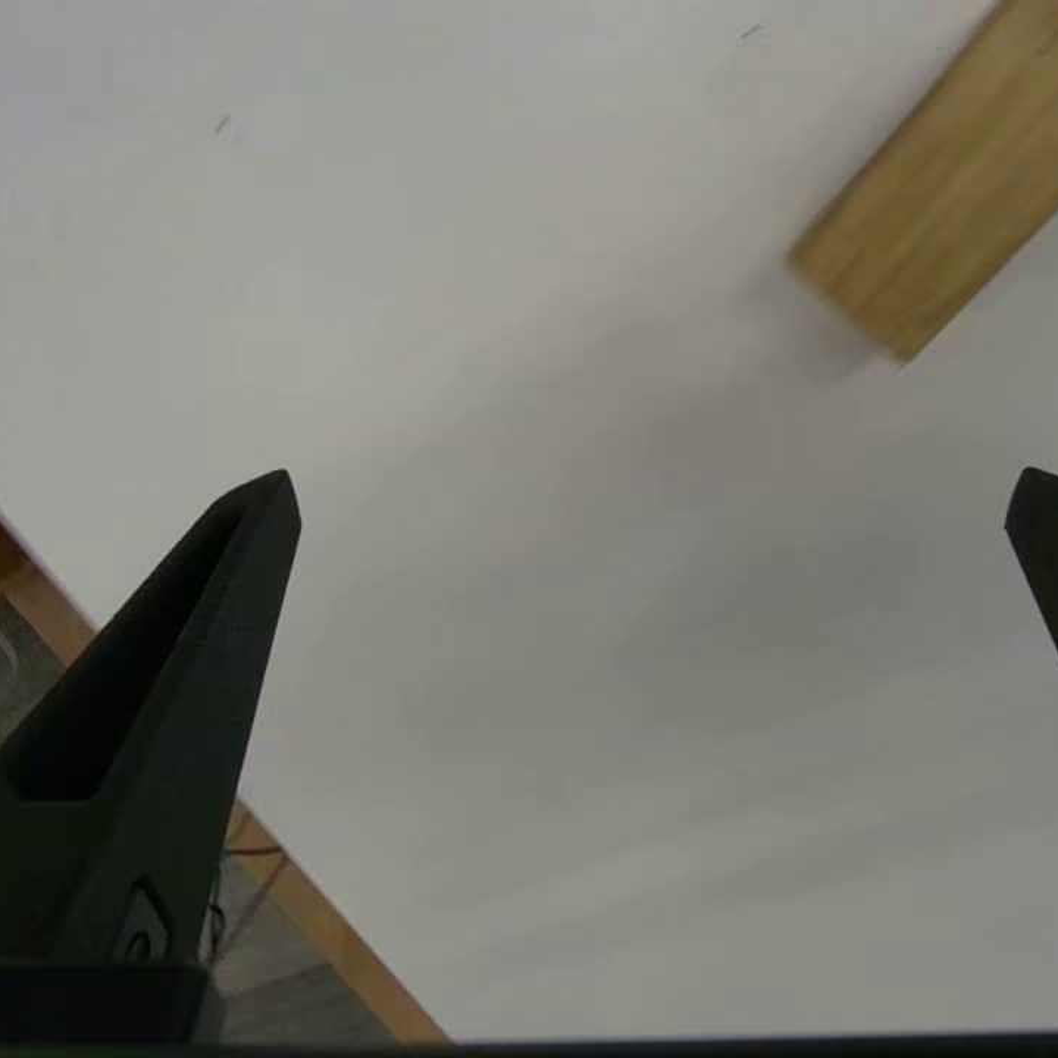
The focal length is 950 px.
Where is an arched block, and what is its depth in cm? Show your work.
Pixel: (980, 175)
Edge pixels: (917, 106), (1041, 228)
Apparent span = √((1041 - 917)² + (228 - 106)²) = 174 px
Real span ≈ 2.9 cm
Distance from the camera = focal length × real span / apparent span = 950 × 2.9 / 174 = 15.8 cm
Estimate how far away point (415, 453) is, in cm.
24.3
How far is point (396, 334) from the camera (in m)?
0.231
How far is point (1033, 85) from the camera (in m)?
0.152
